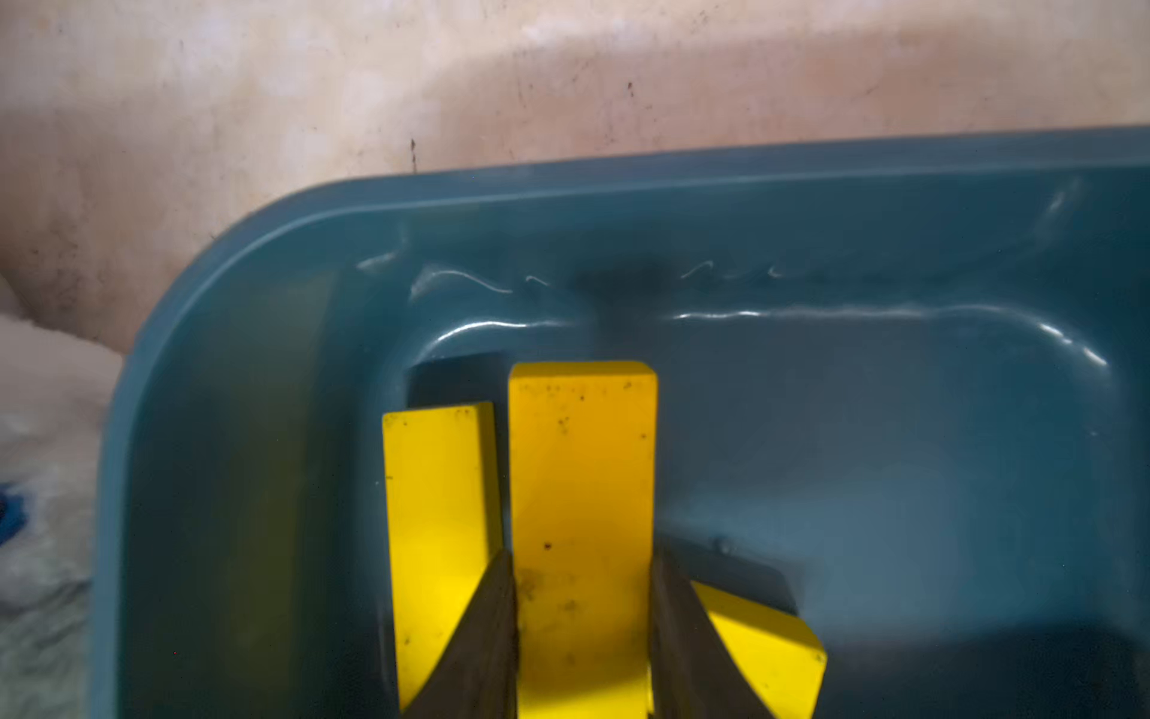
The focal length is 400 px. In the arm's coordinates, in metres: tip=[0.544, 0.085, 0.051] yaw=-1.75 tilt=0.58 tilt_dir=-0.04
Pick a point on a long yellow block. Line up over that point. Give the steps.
Long yellow block: pixel (583, 459)
Where the gripper would land: (581, 583)
Offset right in the picture ≈ 0.002 m
Offset up in the picture ≈ 0.029 m
Picture right, in the arm's axes = (cos(yaw), sin(yaw)) = (cos(-1.75), sin(-1.75)) = (-0.178, -0.984)
Picture up, in the arm's axes = (-sin(yaw), cos(yaw)) = (0.984, -0.178)
Move = offset right × picture right + offset up × picture up = 0.002 × (-0.178, -0.984) + 0.029 × (0.984, -0.178) = (0.028, -0.007) m
New position = tip + move = (0.544, 0.085) + (0.028, -0.007) = (0.572, 0.078) m
Length of the move = √(0.028² + (-0.007)²) = 0.029 m
Lined up before the move (within 0.02 m)? 0.029 ≥ 0.02, so no
